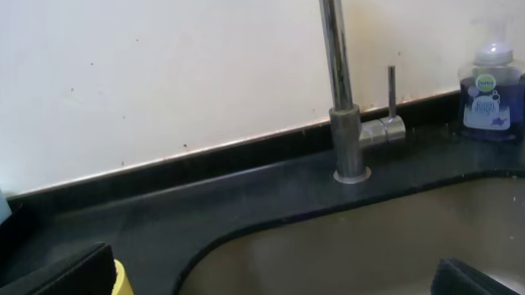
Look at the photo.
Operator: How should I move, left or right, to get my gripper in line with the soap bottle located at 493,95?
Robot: Right
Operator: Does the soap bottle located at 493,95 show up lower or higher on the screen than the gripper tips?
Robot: Higher
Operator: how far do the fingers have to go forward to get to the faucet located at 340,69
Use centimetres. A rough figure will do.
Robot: About 28 cm
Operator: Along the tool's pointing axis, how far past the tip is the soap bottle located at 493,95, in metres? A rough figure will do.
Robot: About 0.31 m
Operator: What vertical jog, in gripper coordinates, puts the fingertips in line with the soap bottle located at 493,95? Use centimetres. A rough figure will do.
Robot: Down 5 cm
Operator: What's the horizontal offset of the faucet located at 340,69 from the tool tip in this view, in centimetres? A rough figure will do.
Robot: Right 7 cm
